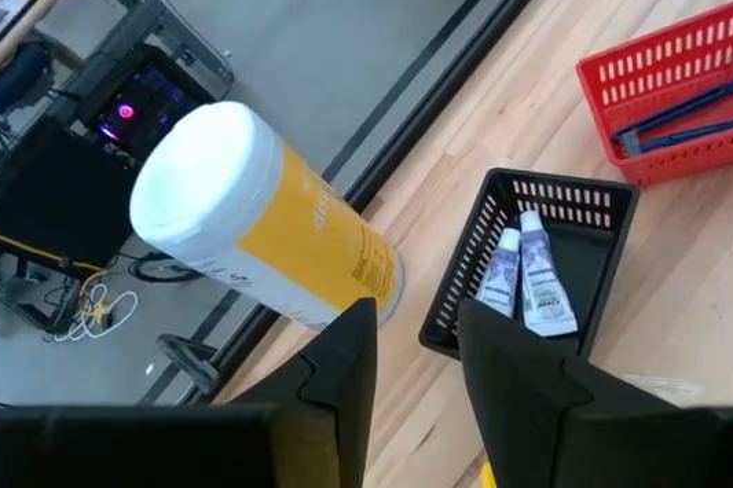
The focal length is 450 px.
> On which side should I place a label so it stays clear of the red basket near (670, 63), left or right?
Left.
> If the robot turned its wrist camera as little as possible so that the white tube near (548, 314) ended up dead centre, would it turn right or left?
Right.
